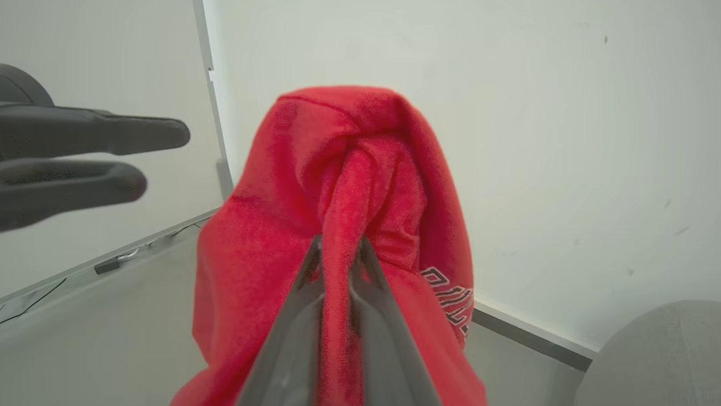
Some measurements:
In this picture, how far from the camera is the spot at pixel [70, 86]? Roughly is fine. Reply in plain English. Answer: Measured from the camera, the spot at pixel [70, 86] is 0.73m away.
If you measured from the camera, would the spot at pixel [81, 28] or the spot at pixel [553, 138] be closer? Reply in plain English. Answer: In the comparison between the spot at pixel [81, 28] and the spot at pixel [553, 138], the closer to the camera is the spot at pixel [553, 138].
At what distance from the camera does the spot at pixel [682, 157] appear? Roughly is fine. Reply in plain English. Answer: Seen from the camera, the spot at pixel [682, 157] lies at a depth of 0.44m.
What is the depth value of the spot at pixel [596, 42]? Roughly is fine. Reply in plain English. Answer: Looking through the camera, the spot at pixel [596, 42] is about 0.46m away.
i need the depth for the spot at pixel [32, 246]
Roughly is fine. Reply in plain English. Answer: The photo places the spot at pixel [32, 246] at a depth of 0.64m.
